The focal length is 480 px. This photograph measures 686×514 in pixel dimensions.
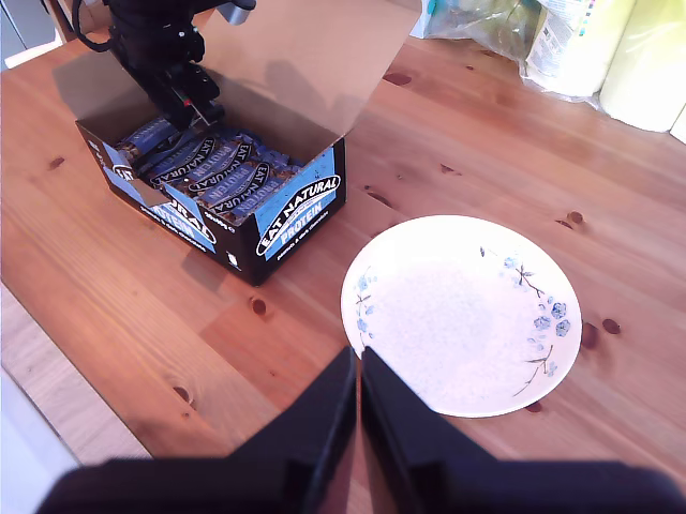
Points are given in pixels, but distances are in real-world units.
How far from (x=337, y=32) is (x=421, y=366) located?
32.8cm

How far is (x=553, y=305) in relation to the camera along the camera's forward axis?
413mm

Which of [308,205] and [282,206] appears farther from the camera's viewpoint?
[308,205]

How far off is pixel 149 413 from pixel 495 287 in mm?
313

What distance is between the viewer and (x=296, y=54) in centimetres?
49.2

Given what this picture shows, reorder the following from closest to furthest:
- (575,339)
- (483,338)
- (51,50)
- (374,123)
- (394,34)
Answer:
(575,339) < (483,338) < (394,34) < (374,123) < (51,50)

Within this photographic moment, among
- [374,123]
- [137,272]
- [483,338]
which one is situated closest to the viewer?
[483,338]

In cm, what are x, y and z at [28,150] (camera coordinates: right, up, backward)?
(-39.4, 13.4, -59.6)

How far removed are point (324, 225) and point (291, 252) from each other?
0.053 metres

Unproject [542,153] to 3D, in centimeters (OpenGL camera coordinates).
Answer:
(22.5, 12.4, -57.0)

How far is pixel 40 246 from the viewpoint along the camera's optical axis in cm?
49.9

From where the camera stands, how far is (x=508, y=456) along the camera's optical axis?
1.187ft

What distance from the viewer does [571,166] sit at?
1.822 feet

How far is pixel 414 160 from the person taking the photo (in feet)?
1.867

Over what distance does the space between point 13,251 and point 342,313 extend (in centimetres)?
35.5

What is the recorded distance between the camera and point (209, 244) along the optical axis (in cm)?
45.3

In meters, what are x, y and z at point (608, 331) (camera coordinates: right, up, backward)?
(0.224, -0.063, -0.424)

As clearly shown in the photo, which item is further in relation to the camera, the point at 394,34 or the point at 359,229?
the point at 359,229

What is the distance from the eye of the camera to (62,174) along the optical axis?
56.7cm

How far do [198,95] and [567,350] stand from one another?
1.242ft

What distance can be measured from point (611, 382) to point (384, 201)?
0.273 metres

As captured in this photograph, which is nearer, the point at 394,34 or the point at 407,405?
the point at 407,405

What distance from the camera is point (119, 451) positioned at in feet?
1.212
